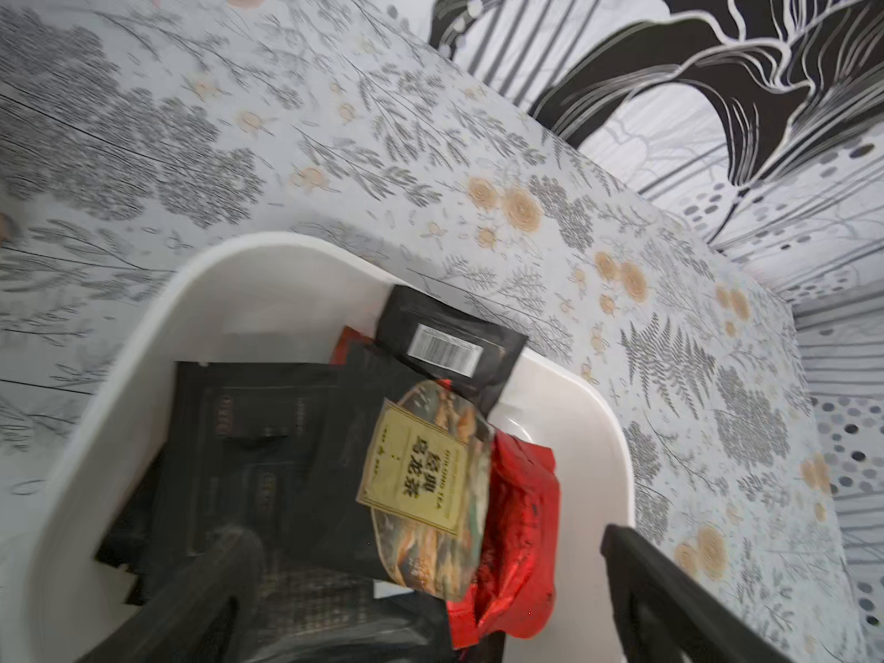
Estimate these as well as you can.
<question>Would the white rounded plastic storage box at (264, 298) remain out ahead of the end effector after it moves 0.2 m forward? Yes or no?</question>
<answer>no</answer>
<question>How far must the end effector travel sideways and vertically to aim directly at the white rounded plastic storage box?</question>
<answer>left 0.076 m / up 0.021 m</answer>
